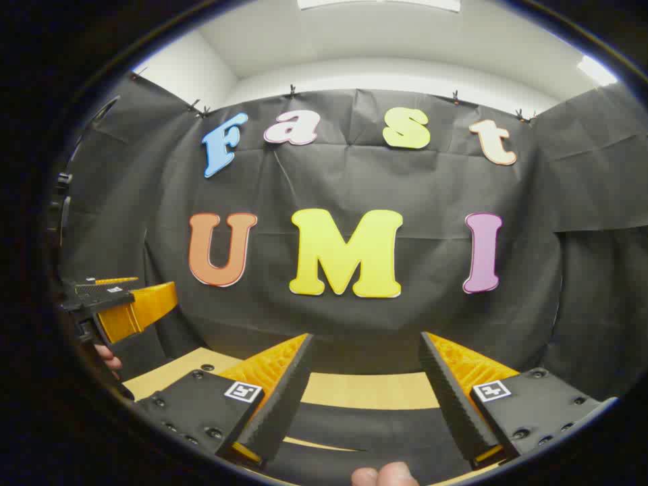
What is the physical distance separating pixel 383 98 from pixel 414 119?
0.210 m

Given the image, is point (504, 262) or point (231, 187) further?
point (231, 187)

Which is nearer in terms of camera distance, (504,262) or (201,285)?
(504,262)

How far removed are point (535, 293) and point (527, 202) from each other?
42.1cm

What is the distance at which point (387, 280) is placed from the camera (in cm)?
61.1

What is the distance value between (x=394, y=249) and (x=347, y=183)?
0.968ft

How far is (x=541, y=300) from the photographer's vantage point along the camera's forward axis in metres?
0.485

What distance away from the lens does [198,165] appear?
2.744ft

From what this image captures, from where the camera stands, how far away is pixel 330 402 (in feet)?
1.538

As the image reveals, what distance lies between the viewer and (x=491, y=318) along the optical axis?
0.547 m

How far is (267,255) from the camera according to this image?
714mm

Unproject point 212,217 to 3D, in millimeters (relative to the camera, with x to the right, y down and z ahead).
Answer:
(-442, -114, 763)

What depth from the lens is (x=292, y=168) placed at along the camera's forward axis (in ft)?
2.474

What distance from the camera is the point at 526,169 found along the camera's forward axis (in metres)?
0.575

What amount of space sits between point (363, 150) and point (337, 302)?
617 mm

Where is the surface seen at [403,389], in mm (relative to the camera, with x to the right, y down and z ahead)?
(225, 530, 505)

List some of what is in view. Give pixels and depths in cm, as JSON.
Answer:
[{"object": "light wooden table", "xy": [366, 390], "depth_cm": 52.5}]
